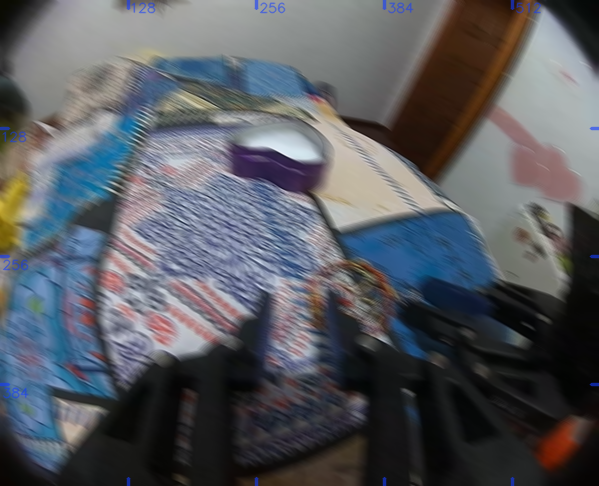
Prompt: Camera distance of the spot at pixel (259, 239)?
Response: 6.6 in

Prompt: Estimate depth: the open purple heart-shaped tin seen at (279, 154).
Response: 7.5 in

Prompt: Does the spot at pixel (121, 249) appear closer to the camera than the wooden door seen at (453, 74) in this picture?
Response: yes

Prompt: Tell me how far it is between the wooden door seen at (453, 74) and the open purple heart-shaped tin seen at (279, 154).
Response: 79.0 in

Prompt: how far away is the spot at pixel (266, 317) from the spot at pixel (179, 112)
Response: 11.6 in

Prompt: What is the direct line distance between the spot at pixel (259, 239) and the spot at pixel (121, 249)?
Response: 3.9 in

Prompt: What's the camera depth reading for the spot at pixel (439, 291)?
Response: 5.6 in

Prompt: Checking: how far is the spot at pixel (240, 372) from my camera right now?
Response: 2.6 in

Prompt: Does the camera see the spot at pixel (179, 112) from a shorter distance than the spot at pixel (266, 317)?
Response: no

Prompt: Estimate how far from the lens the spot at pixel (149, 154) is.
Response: 7.4 in

